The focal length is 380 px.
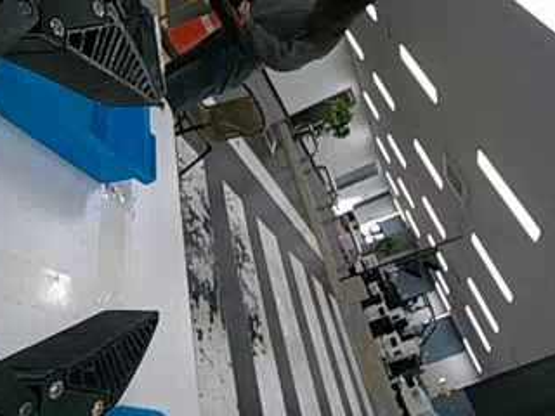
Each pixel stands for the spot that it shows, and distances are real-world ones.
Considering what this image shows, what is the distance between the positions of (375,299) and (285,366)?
22.310 feet

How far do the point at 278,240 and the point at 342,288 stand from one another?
3.016 meters

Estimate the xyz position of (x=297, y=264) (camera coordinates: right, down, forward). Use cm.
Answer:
(27.1, 75.2, 502.9)

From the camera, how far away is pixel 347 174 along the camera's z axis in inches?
340.70

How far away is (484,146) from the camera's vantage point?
434.9 cm

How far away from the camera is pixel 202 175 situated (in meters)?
3.163

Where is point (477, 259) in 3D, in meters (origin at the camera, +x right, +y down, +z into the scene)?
(3.642, 0.931, 6.667)

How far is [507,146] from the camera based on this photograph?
12.422ft

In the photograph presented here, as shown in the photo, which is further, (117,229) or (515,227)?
(515,227)

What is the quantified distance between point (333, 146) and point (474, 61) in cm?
492.4

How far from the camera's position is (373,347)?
24.277 ft

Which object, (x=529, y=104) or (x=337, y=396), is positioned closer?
(x=529, y=104)

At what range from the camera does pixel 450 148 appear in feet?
18.470

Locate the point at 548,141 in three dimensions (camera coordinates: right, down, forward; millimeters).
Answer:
(2248, -554, 2995)

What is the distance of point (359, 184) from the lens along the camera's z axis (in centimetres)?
863.6

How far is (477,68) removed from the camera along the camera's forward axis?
12.104 ft

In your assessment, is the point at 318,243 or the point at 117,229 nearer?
the point at 117,229

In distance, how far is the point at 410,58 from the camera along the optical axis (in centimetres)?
561.6

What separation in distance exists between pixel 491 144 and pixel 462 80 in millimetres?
805

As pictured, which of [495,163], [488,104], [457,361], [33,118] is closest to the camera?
[33,118]

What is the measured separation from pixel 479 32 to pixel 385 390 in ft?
20.282

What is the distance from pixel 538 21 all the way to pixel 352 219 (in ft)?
21.104

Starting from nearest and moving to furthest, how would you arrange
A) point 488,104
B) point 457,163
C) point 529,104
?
point 529,104
point 488,104
point 457,163
